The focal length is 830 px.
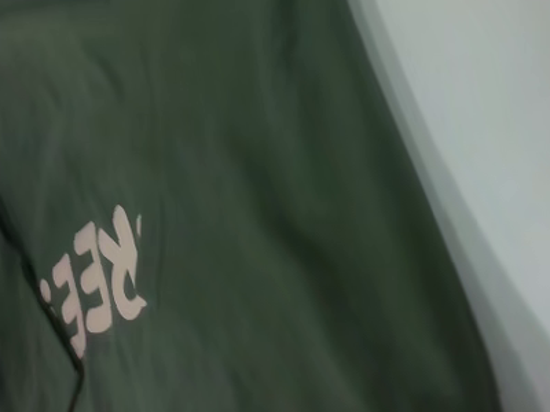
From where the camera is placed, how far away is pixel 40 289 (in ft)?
1.61

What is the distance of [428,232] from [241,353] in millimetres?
101

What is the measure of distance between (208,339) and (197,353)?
0.01m

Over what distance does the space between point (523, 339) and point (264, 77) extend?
114mm

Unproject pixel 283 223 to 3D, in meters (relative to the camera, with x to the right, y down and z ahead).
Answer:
(0.003, 0.006, 0.266)

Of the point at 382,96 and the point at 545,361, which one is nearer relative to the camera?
the point at 545,361

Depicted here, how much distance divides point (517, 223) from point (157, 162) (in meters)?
0.17

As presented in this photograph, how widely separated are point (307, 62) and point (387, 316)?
0.261 ft

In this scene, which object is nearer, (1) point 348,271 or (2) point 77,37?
(1) point 348,271

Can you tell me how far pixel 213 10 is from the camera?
0.29m

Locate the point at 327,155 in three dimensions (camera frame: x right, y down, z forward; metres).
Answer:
(0.016, -0.015, 0.248)

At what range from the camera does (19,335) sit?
52.0cm

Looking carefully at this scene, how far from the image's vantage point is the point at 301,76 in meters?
0.25

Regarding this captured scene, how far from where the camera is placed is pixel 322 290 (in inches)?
9.99

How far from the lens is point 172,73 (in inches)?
12.69

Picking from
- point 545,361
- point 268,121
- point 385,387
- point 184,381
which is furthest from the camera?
point 184,381

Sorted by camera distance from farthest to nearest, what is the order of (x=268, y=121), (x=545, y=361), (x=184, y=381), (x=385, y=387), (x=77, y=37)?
1. (x=77, y=37)
2. (x=184, y=381)
3. (x=268, y=121)
4. (x=385, y=387)
5. (x=545, y=361)

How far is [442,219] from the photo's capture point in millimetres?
231

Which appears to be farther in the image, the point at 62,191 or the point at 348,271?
the point at 62,191

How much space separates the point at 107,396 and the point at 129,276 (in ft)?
0.23

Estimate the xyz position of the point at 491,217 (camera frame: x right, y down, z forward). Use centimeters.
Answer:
(5.6, 0.3, 21.7)

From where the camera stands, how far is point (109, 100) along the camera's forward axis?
1.236 ft

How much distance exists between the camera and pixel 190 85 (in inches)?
12.22
